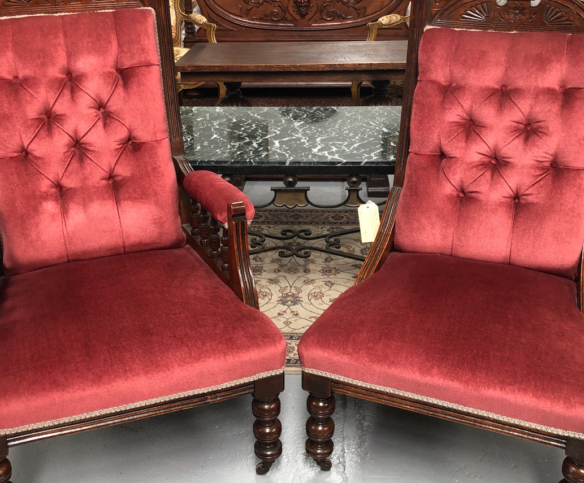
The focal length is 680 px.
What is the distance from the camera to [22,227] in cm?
184

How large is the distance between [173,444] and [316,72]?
2090 mm

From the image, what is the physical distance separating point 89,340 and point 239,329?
1.12ft

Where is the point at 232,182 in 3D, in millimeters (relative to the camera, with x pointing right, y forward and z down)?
(-285, 3257, -282)

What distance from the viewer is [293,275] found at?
2.73 m

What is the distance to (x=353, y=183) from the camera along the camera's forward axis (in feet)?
8.87

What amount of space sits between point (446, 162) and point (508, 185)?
0.18 meters

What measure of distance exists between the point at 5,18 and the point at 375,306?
123cm

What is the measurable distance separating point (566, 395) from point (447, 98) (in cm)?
88

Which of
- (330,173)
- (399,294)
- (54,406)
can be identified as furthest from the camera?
(330,173)

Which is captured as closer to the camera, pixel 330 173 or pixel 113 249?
pixel 113 249

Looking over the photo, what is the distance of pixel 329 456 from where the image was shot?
1.80 meters

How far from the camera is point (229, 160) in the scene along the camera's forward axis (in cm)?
257

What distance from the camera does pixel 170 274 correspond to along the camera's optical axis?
180cm

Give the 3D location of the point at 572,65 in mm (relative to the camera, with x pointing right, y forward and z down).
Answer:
(730, 1781, -459)

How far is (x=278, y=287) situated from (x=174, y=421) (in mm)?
824

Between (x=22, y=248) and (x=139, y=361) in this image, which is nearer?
(x=139, y=361)

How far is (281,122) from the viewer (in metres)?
3.05

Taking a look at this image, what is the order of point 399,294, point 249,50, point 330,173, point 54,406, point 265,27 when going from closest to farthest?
point 54,406 → point 399,294 → point 330,173 → point 249,50 → point 265,27

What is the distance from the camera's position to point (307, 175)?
106 inches

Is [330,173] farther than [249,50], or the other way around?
[249,50]

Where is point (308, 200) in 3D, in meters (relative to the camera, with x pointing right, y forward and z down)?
(0.08, 3.22, -0.20)

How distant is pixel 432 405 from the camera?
1551 millimetres
